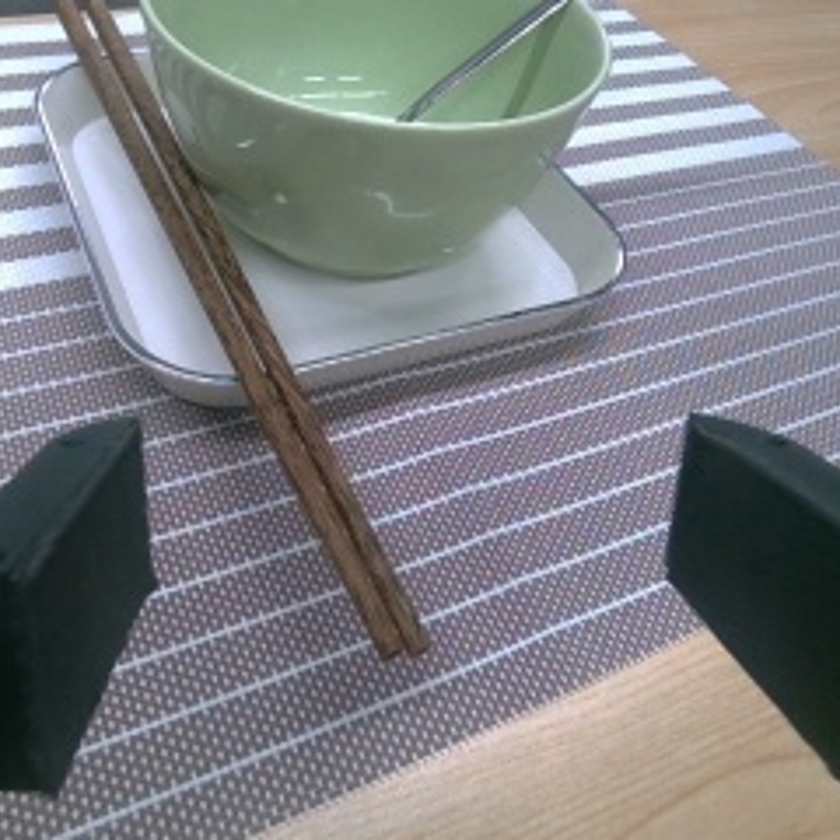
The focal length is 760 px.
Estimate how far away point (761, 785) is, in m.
0.152
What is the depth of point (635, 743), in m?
0.154
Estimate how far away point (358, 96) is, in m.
0.249
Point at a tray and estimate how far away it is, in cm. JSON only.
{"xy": [358, 327], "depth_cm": 21.2}
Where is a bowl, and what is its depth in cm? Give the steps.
Position in the image: (369, 194)
Edges: (180, 138), (568, 138)
Span in pixels = 568 - 180 = 388 px
Real span: about 9.6 cm
Distance = focal length * real span / span in pixels = 760 * 9.6 / 388 = 18.8 cm
